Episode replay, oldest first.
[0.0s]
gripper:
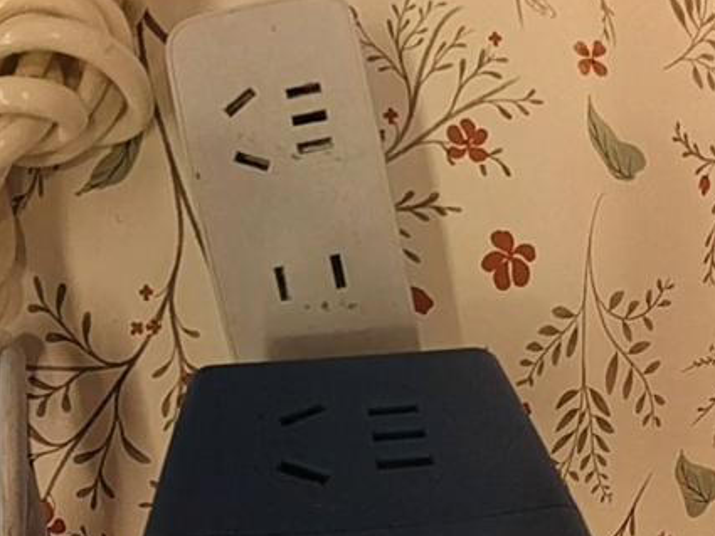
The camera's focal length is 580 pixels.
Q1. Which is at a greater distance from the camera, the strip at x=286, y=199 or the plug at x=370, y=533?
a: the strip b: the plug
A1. a

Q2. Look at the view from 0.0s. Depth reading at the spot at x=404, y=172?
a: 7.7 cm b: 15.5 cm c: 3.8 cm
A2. b

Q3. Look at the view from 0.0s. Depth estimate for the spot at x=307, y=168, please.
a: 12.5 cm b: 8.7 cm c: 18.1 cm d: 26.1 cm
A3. a

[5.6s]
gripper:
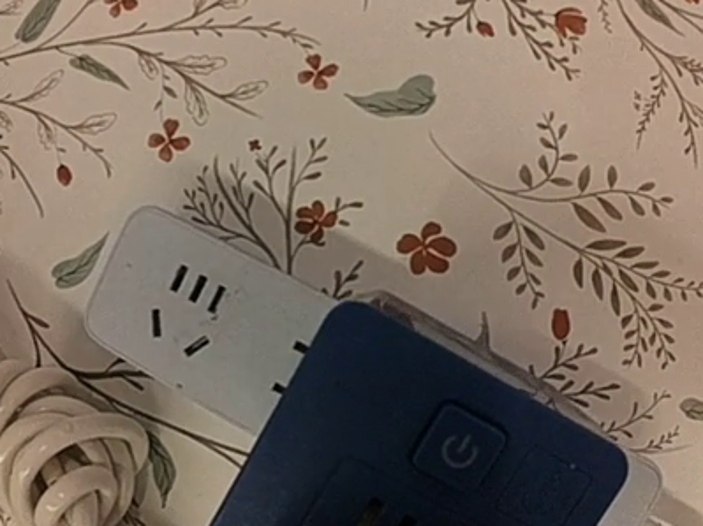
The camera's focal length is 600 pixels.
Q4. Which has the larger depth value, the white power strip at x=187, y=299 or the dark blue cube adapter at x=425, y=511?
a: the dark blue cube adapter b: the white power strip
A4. b

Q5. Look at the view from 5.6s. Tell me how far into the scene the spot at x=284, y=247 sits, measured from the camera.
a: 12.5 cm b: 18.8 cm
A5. b

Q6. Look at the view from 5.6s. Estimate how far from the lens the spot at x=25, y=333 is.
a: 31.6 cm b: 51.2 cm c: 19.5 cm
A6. c

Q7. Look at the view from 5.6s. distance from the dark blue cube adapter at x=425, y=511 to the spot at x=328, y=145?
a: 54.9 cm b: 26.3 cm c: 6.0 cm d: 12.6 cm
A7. d

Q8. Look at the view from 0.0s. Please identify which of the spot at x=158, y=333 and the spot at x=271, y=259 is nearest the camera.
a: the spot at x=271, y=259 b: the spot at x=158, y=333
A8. a

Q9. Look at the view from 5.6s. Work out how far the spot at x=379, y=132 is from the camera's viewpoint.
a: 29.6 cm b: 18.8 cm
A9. b

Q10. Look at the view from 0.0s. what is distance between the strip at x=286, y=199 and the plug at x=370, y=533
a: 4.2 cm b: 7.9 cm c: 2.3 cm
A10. b

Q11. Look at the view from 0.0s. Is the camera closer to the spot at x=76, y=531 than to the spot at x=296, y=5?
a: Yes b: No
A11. b

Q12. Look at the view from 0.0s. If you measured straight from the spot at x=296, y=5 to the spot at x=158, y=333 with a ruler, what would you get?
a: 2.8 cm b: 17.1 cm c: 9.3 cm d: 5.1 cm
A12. c

